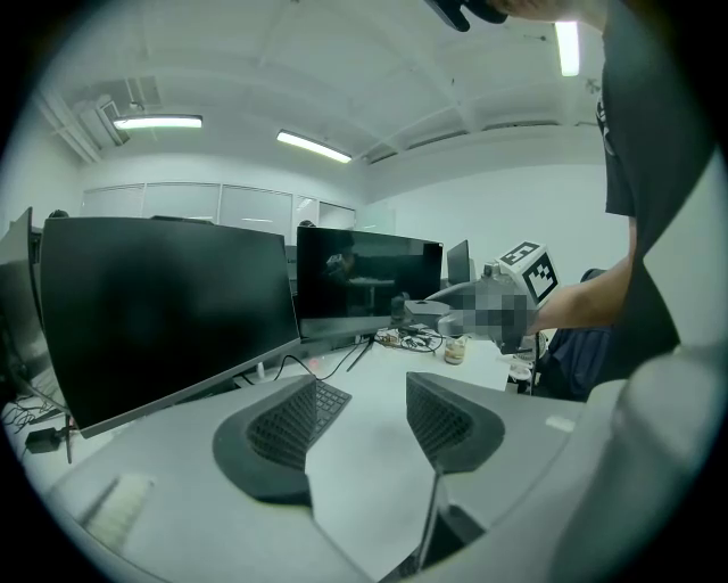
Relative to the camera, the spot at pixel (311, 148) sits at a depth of 2.0 m.
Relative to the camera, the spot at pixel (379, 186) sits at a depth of 3.5 m.
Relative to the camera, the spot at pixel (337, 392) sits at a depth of 0.4 m.
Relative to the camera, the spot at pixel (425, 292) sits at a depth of 0.7 m.
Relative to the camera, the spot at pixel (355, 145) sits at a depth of 2.9 m.
